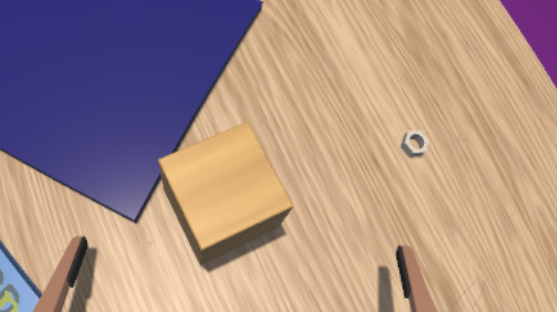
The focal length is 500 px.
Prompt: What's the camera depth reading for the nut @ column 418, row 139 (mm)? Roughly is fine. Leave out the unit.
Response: 200

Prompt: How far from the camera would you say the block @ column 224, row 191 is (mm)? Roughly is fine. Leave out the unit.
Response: 148

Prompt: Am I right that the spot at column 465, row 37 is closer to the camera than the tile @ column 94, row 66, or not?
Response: Nope.

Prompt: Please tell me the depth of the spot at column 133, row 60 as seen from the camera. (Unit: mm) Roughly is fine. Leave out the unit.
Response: 189

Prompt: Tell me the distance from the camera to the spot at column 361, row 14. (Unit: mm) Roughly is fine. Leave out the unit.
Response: 223

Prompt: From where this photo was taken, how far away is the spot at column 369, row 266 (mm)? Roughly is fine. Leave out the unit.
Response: 179

